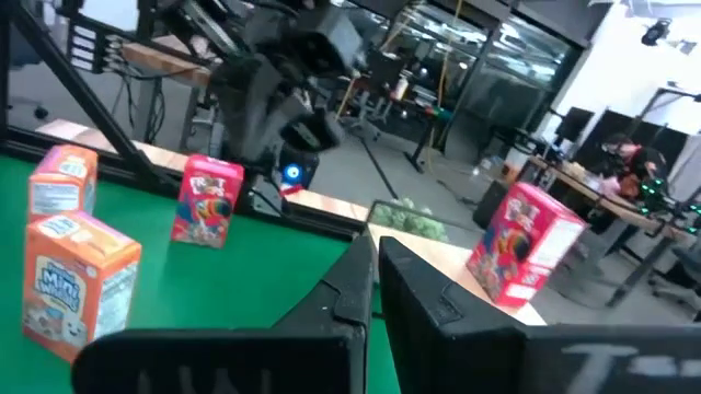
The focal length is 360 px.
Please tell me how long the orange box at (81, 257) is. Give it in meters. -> 0.131 m.
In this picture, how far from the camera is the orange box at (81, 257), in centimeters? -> 27.1 cm.
